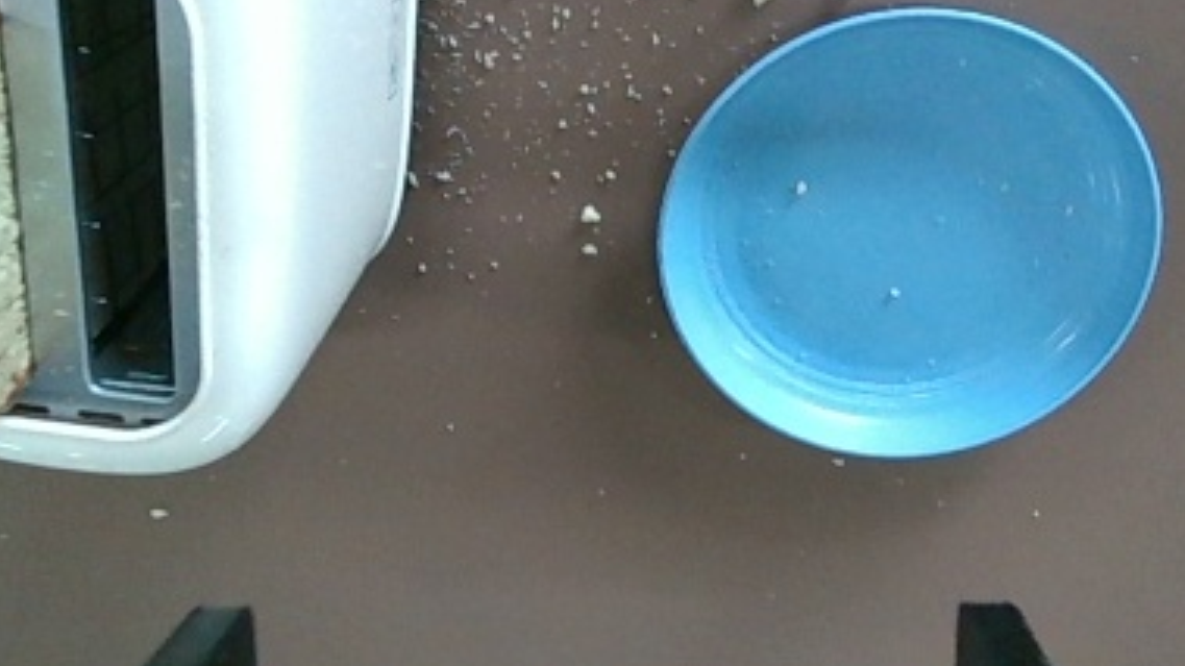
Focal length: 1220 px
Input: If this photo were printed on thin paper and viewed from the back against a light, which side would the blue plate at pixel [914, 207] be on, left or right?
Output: left
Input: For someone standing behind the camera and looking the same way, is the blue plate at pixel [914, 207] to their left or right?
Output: right
